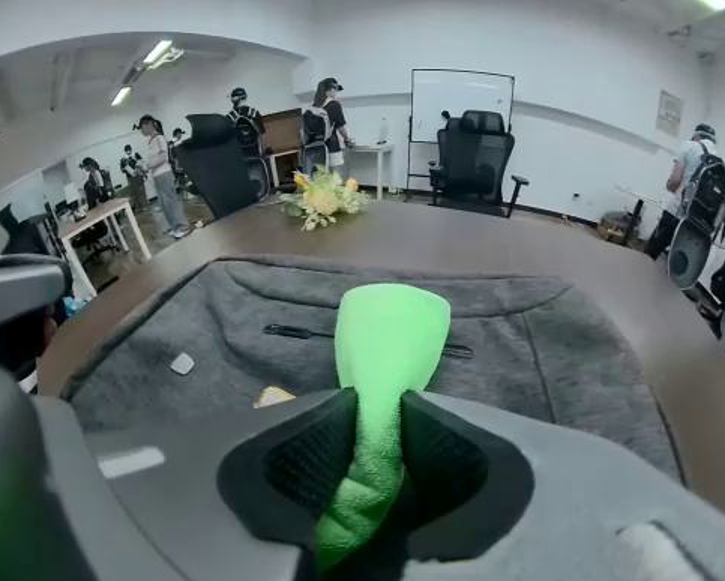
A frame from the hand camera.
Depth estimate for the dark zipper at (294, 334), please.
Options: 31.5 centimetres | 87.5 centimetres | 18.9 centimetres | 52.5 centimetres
18.9 centimetres
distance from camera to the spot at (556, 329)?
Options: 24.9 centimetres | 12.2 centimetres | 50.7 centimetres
12.2 centimetres
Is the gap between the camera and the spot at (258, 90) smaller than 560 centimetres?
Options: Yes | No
Yes
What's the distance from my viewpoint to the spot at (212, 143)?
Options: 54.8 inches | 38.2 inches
38.2 inches
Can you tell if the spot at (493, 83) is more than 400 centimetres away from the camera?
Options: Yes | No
No
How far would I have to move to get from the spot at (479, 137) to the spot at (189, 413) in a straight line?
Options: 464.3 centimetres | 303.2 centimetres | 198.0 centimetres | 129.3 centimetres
198.0 centimetres
